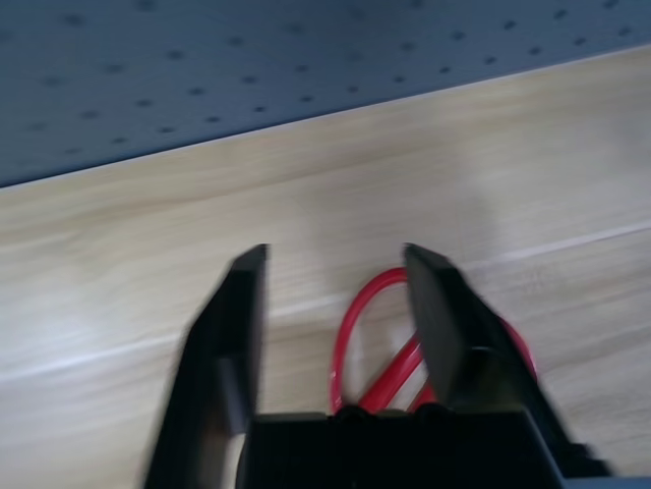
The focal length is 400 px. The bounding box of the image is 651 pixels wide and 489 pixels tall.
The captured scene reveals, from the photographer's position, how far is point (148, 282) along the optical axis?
0.207 metres

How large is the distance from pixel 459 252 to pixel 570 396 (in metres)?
0.081

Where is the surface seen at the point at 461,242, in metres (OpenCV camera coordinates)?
(0.068, -0.002, 0.199)

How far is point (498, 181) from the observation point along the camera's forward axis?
0.203m

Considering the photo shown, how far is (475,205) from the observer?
0.201 meters

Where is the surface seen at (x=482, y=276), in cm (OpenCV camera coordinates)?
(7.7, 1.5, 19.5)

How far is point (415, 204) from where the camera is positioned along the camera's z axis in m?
0.205

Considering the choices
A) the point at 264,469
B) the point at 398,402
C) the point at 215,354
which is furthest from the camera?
the point at 398,402

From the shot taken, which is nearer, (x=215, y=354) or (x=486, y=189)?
(x=215, y=354)

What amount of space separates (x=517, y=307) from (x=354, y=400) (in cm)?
9.0

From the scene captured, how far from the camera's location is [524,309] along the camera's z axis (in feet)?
0.623

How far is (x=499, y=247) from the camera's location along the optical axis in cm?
19.7

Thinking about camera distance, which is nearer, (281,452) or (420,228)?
(281,452)

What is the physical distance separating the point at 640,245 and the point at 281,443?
0.672ft

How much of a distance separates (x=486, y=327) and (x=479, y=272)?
11.5cm

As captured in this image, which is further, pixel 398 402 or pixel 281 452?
pixel 398 402

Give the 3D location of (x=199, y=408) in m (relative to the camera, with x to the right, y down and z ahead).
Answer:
(-0.023, 0.029, 0.073)

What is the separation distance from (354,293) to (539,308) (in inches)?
3.46

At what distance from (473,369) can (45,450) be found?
0.691ft

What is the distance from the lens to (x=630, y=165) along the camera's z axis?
197 millimetres

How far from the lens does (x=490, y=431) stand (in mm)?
62

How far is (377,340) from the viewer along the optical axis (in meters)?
0.196

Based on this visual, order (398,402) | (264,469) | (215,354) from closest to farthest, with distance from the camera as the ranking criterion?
(264,469), (215,354), (398,402)
